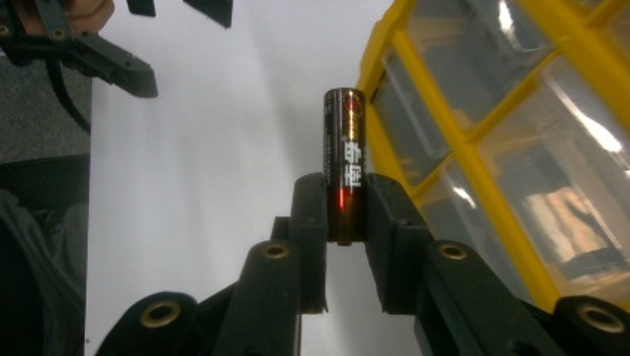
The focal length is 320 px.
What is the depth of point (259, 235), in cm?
29.4
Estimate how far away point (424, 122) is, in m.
0.259
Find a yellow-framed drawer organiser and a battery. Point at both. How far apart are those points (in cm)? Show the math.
Yellow-framed drawer organiser: pixel (495, 77), depth ≈ 20.1 cm
Battery: pixel (343, 100), depth ≈ 11.4 cm
Gap across the image ≈ 10.8 cm
Depth gap = 20.1 − 11.4 = 8.7 cm
Straight-line distance = √(gap across the image² + depth gap²) = √(10.8² + 8.7²) = 13.9 cm
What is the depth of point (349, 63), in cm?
41.6
